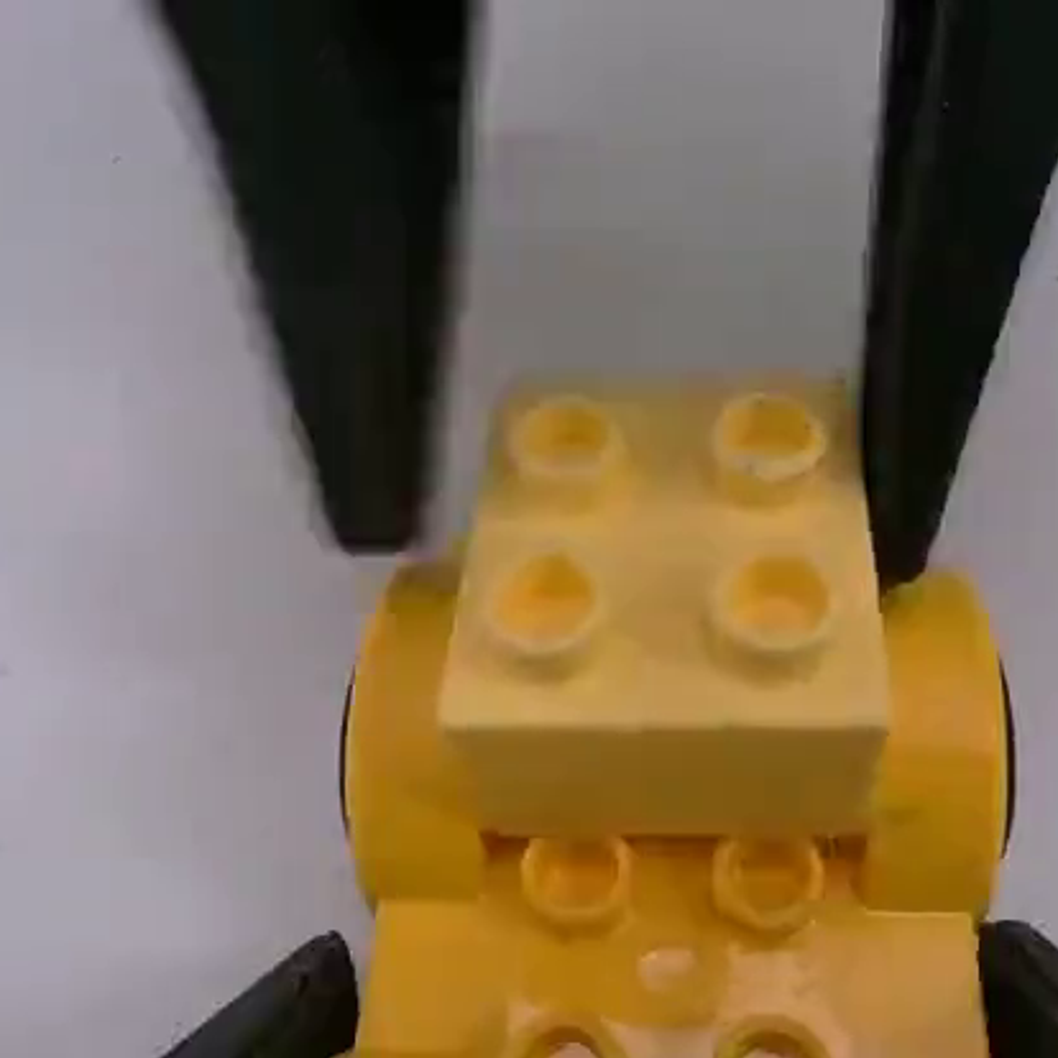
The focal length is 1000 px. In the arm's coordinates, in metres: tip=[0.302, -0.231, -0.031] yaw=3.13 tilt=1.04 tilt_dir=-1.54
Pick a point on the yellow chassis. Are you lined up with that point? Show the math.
Yellow chassis: pixel (668, 985)
Going straight down, the gripper lands at: (668, 985)
Offset right in the picture ≈ 0.001 m
Offset up in the picture ≈ -0.003 m
Picture right, in the arm's axes = (cos(yaw), sin(yaw)) = (cos(3.13), sin(3.13)) = (-1.000, 0.012)
Picture up, in the arm's axes = (-sin(yaw), cos(yaw)) = (-0.012, -1.000)
Move = offset right · picture right + offset up · picture up = 0.001 · (-1.000, 0.012) + (-0.003) · (-0.012, -1.000) = (-0.001, 0.003) m
Goal = tip + move = (0.302, -0.231) + (-0.001, 0.003) = (0.301, -0.228) m
Length of the move = √((-0.001)² + 0.003²) = 0.003 m
Lined up (within 0.02 m)? 0.003 < 0.02, so yes
